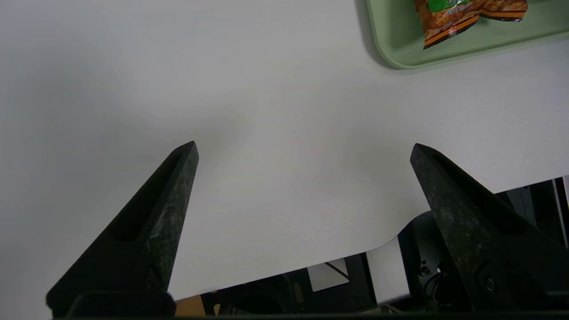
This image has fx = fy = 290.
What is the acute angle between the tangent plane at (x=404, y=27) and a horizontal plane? 0°
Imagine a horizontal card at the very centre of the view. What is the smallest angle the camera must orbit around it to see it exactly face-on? 5°
